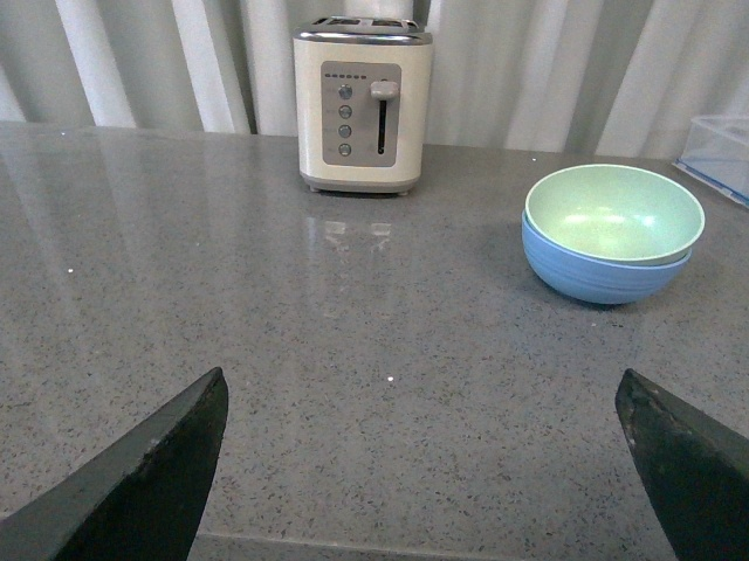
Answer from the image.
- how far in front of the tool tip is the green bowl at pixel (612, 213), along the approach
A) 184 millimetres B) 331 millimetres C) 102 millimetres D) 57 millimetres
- B
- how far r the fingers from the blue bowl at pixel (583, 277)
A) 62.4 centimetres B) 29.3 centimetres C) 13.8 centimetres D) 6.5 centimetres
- B
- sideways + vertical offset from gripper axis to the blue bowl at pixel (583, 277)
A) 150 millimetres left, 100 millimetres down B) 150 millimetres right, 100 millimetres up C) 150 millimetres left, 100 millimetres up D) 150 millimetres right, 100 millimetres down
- D
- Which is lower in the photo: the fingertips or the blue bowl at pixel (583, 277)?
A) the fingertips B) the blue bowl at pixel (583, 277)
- A
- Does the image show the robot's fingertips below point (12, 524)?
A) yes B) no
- B
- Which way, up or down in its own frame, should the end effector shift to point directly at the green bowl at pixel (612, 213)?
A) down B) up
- A
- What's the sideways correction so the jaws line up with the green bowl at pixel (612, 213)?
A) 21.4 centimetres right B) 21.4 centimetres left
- A
